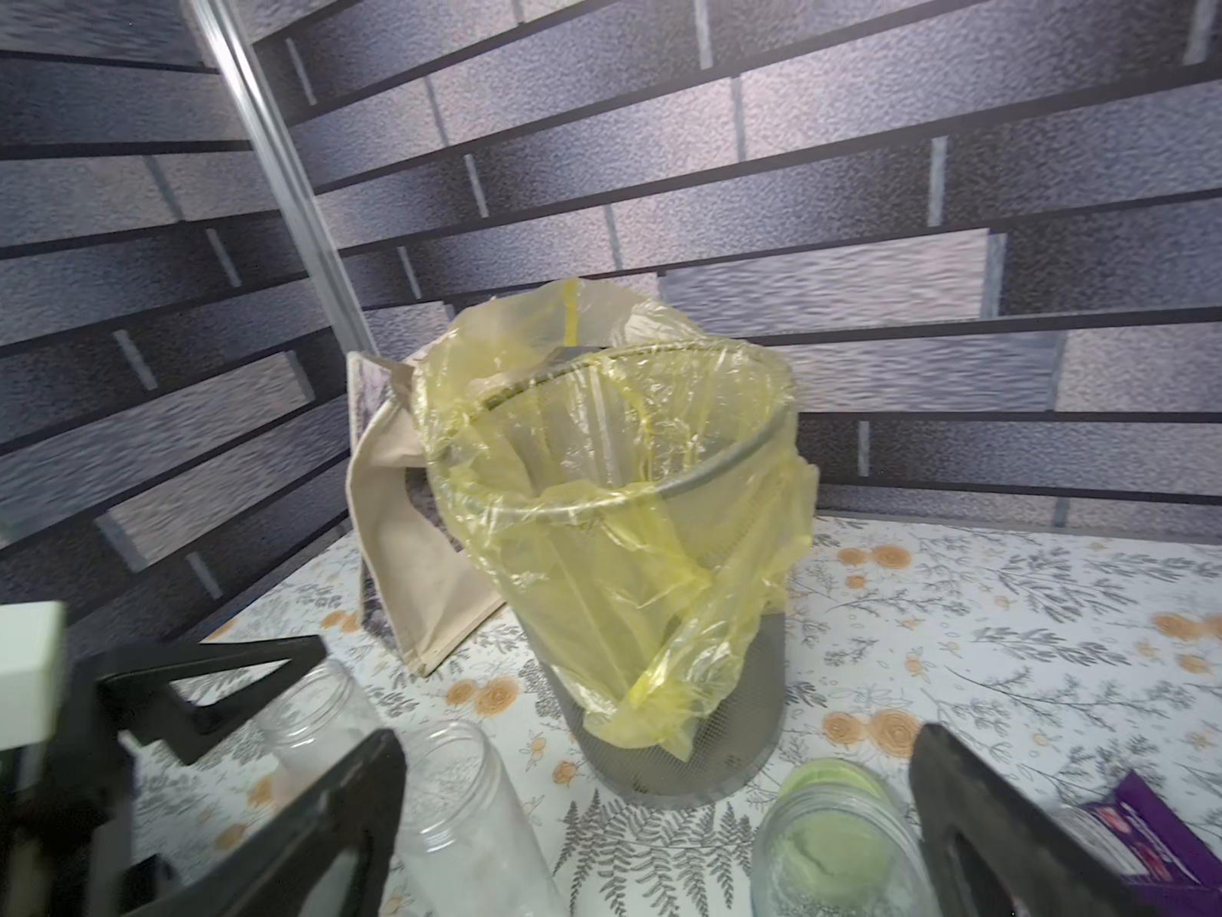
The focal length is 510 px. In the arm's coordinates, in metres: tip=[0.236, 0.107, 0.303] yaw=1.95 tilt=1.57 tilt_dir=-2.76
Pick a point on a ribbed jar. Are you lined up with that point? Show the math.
Ribbed jar: at (832, 853)
Where the gripper would land if lowered vertically: below the picture
Error right in the picture ≈ 0.053 m
Error up in the picture ≈ 0.078 m
Picture right, in the arm's axes = (cos(yaw), sin(yaw)) = (cos(1.95), sin(1.95)) = (-0.370, 0.929)
Picture up, in the arm's axes = (-sin(yaw), cos(yaw)) = (-0.929, -0.370)
Move = error right × picture right + error up × picture up = 0.053 × (-0.370, 0.929) + 0.078 × (-0.929, -0.370) = (-0.092, 0.020) m
Goal = tip + move = (0.236, 0.107) + (-0.092, 0.020) = (0.144, 0.127) m
Distance to move = √((-0.092)² + 0.020²) = 0.094 m
Lined up (within 0.02 m)? 0.094 ≥ 0.02, so no
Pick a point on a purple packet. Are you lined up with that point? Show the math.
Purple packet: at (1164, 843)
Where the gripper would land if lowered vertically: below the picture
Error right in the picture ≈ 0.245 m
Error up in the picture ≈ 0.108 m
Picture right, in the arm's axes = (cos(yaw), sin(yaw)) = (cos(1.95), sin(1.95)) = (-0.370, 0.929)
Picture up, in the arm's axes = (-sin(yaw), cos(yaw)) = (-0.929, -0.370)
Move = error right × picture right + error up × picture up = 0.245 × (-0.370, 0.929) + 0.108 × (-0.929, -0.370) = (-0.191, 0.188) m
Goal = tip + move = (0.236, 0.107) + (-0.191, 0.188) = (0.045, 0.295) m
Distance to move = √((-0.191)² + 0.188²) = 0.268 m
Lined up (within 0.02 m)? 0.268 ≥ 0.02, so no
